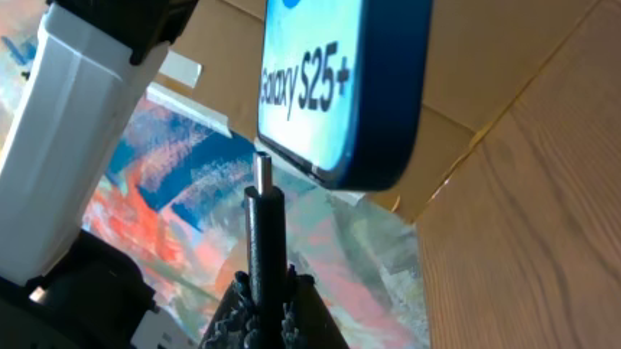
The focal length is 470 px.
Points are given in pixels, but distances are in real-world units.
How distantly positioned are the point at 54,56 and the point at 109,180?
856 millimetres

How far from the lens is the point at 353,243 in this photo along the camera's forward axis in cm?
98.6

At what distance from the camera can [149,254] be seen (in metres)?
1.09

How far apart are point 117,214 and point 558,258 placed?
0.88m

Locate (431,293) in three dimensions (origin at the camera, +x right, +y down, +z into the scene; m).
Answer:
(0.175, 0.175, 0.726)

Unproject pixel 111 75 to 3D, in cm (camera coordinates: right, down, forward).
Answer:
(-10.0, -5.0, 22.5)

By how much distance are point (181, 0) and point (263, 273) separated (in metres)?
0.18

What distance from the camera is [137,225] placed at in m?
1.06

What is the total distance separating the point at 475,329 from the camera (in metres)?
0.59

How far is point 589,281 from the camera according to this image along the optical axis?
18.52 inches

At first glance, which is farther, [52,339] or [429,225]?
[429,225]

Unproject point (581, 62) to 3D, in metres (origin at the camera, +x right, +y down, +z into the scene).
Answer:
(0.355, -0.149, 0.650)

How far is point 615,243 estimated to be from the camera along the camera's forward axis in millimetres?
463

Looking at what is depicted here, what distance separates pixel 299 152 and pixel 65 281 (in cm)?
30.8

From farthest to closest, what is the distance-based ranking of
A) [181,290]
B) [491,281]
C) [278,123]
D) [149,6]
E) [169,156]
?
[181,290] > [169,156] > [491,281] > [149,6] > [278,123]

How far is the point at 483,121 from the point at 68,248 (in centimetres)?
67.4

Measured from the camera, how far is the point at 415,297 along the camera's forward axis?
1.03 m

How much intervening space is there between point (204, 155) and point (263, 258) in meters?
0.88

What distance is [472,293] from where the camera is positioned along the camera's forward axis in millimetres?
631

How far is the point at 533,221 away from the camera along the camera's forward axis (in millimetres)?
586

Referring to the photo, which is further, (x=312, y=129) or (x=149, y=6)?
(x=149, y=6)

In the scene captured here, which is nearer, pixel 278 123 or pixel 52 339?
pixel 278 123

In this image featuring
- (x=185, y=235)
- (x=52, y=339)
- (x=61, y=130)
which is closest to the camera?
(x=61, y=130)
